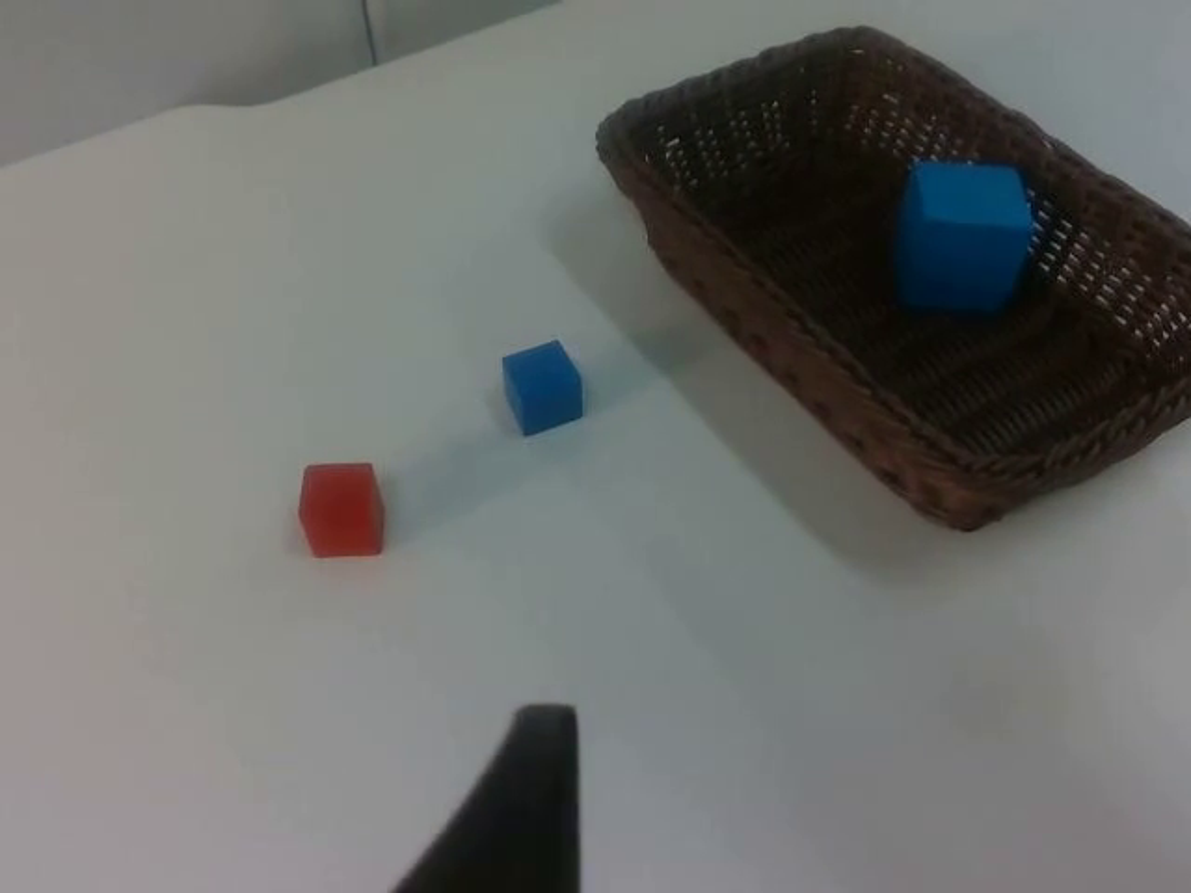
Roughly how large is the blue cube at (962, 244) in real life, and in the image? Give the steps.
True size ≈ 6.8 cm
Endpoints: (958, 309), (969, 164)
Apparent size = √((969 − 958)² + (309 − 164)²) = 145 px
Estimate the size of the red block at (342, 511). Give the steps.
True size ≈ 3.9 cm
Endpoints: (340, 464), (344, 555)
Apparent size = √((344 − 340)² + (555 − 464)²) = 91 px
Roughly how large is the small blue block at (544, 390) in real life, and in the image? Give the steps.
True size ≈ 3.7 cm
Endpoints: (530, 348), (556, 426)
Apparent size = √((556 − 530)² + (426 − 348)²) = 82 px
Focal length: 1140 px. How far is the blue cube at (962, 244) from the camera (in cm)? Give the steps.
Depth = focal length × true size / apparent size = 1140 × 6.8 / 145 = 53.5 cm
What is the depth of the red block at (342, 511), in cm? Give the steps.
Depth = focal length × true size / apparent size = 1140 × 3.9 / 91 = 48.9 cm
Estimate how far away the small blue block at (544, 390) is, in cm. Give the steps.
Depth = focal length × true size / apparent size = 1140 × 3.7 / 82 = 51.4 cm
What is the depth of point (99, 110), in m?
0.69
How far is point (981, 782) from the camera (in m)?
0.41
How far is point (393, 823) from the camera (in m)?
0.41
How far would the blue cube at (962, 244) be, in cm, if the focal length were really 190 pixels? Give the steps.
Depth = focal length × true size / apparent size = 190 × 6.8 / 145 = 8.9 cm
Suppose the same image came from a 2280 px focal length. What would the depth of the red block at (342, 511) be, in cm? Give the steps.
Depth = focal length × true size / apparent size = 2280 × 3.9 / 91 = 97.7 cm
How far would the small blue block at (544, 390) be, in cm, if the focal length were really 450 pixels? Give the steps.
Depth = focal length × true size / apparent size = 450 × 3.7 / 82 = 20.3 cm
